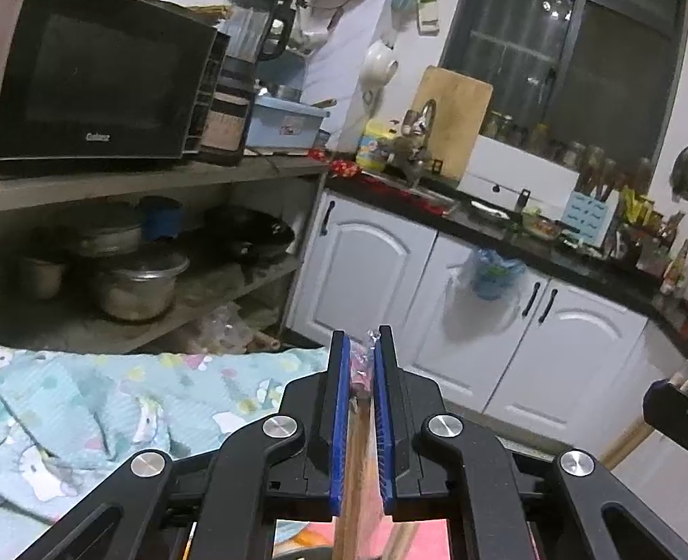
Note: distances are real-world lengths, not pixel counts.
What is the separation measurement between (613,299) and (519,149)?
0.829 metres

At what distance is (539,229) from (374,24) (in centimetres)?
106.1

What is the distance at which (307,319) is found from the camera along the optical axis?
1.616 meters

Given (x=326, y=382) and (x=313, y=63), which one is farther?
(x=313, y=63)

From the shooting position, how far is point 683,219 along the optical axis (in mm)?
1450

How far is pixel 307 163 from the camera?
1.268 meters

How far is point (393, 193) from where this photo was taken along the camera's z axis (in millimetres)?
1378

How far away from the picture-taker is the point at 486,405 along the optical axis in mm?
1470

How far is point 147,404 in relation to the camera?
424 millimetres

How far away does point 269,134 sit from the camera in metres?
1.116

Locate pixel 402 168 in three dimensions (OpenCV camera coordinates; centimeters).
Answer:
(24.8, -47.1, 174.9)

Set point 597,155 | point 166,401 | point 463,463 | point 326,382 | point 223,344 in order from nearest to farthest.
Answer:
point 463,463 → point 326,382 → point 166,401 → point 223,344 → point 597,155

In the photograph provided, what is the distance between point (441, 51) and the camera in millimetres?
1689

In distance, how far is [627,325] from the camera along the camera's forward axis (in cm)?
120.5

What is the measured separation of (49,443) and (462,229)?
1.253 metres

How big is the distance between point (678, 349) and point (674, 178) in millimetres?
978

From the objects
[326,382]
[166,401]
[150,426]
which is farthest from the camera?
[166,401]

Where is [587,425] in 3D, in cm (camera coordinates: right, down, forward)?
(91.5, 57.2, 135.3)

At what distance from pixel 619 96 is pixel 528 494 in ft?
6.969

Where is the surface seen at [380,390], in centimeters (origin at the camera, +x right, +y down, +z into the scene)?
(0.8, 2.5, 9.3)

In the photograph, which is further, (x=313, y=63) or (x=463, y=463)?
(x=313, y=63)

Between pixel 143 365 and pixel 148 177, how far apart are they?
1.073ft

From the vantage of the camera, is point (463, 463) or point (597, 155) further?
point (597, 155)
